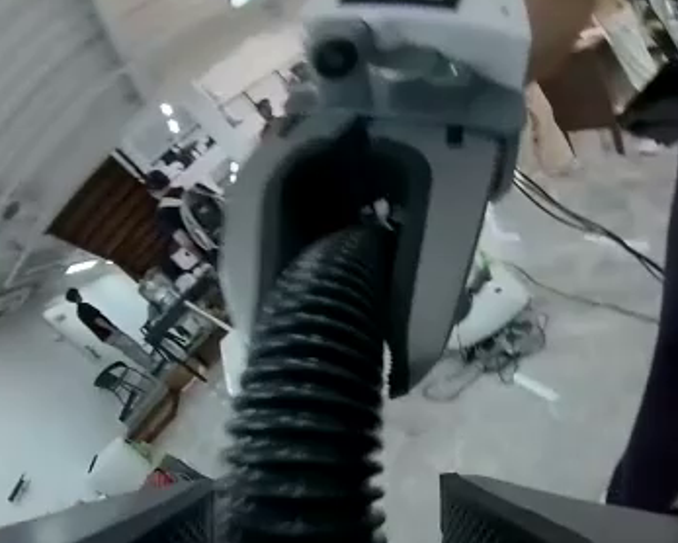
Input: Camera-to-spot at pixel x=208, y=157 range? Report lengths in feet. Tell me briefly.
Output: 12 ft from the camera.
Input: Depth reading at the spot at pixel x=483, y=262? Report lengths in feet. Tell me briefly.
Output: That's 4 ft.
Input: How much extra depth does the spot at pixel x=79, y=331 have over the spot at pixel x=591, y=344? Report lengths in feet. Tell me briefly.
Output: 10 ft farther.
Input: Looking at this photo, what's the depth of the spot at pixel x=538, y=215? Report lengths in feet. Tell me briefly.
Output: The camera is 6 ft from the spot at pixel x=538, y=215.
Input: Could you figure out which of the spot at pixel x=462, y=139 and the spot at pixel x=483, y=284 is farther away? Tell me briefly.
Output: the spot at pixel x=483, y=284
